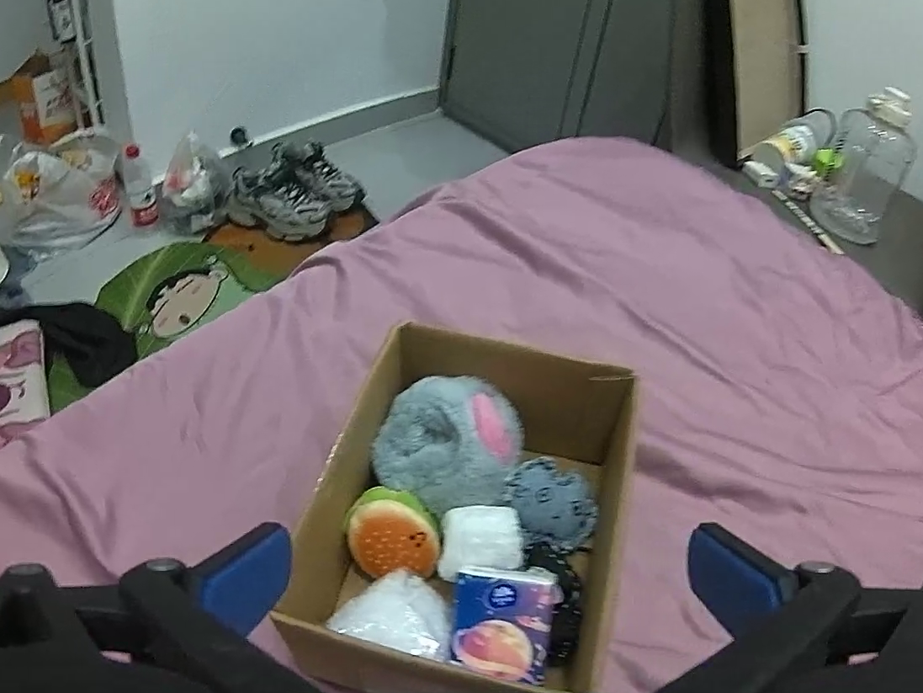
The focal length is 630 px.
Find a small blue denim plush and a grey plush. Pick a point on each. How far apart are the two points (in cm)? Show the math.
Small blue denim plush: at (551, 500), depth ~ 35.9 cm
Grey plush: at (430, 450), depth ~ 34.8 cm
Gap in the image plane ~ 7.5 cm
Depth gap = 35.9 - 34.8 = 1.1 cm
Total distance = sqrt(gap in the image plane**2 + depth gap**2) = sqrt(7.5**2 + 1.1**2) = 7.6 cm
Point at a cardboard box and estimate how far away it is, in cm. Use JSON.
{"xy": [575, 408], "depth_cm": 38.5}
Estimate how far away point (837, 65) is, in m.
0.91
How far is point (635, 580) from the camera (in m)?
0.36
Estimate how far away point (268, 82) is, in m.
1.26
